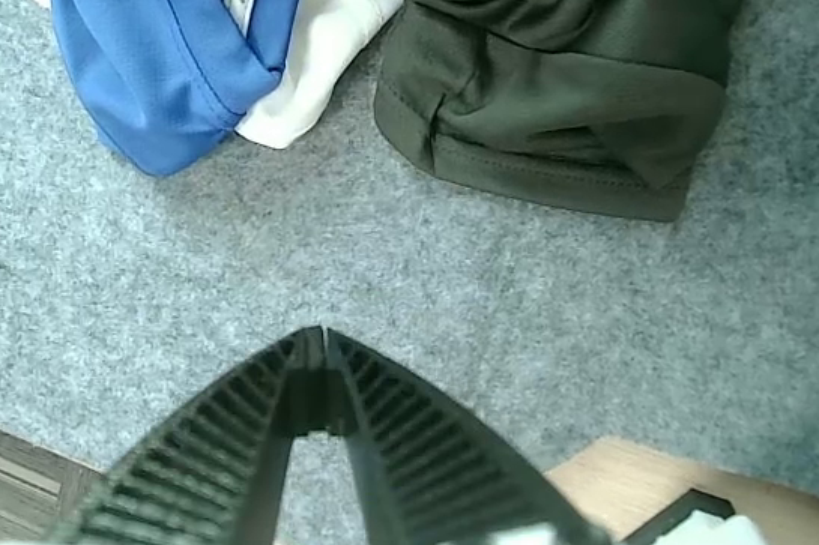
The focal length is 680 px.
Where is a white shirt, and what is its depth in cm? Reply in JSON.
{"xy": [322, 32], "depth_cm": 23.4}
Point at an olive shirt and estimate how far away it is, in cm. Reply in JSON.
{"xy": [562, 32], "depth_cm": 21.1}
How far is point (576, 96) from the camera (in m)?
0.201
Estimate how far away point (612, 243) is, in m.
0.235
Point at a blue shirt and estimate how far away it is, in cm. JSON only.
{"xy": [155, 3], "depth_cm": 22.3}
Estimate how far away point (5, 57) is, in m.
0.296
